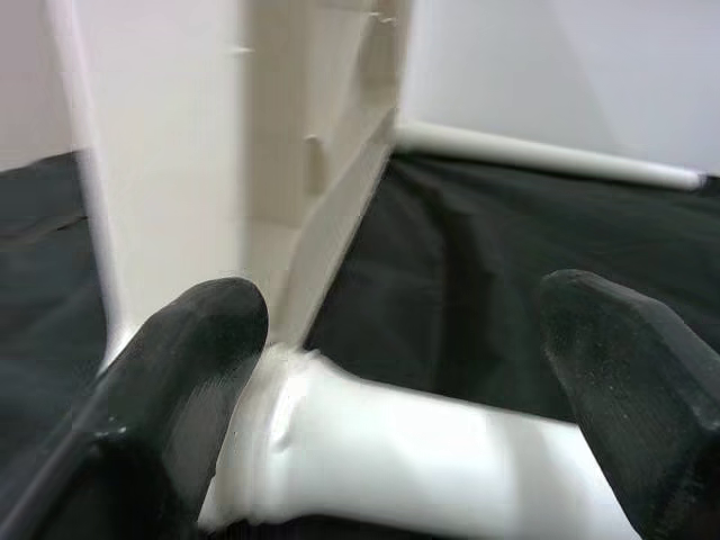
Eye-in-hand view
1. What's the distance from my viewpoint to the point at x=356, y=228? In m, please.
0.324 m.
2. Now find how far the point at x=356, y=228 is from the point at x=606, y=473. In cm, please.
26.0 cm.
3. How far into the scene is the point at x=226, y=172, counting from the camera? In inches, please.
4.2 in.
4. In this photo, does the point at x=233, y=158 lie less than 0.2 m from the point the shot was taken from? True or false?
True.
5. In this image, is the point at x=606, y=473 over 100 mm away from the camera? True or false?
False.
